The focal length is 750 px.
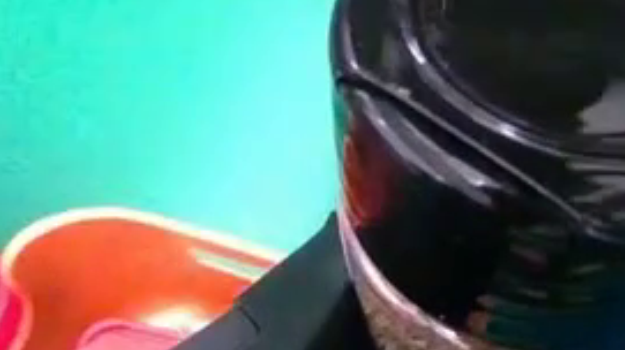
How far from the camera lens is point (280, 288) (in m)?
0.08

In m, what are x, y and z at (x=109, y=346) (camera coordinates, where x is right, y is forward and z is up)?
(-0.059, 0.242, -0.051)

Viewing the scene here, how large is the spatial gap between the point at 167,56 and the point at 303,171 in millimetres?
90

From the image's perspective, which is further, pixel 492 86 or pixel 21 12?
pixel 21 12

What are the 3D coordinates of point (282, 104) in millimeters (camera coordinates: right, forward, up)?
(-13, 360, 34)

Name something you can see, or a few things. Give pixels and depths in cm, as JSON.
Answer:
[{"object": "black-lidded jar", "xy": [575, 134], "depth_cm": 5.7}]

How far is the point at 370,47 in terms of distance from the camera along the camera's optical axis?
65 millimetres

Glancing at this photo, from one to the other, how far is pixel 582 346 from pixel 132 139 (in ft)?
1.04

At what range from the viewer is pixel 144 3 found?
0.39 m

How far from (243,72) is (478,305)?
1.030 feet

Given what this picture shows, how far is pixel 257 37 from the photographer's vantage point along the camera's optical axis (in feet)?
1.23

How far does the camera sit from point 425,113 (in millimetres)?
60

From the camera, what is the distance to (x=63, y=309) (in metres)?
0.29

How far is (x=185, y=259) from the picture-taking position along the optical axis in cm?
27.5

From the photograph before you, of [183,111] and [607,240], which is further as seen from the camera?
[183,111]

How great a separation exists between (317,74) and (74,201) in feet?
0.40

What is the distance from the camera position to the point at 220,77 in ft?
1.21

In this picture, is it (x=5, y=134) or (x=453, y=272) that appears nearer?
(x=453, y=272)
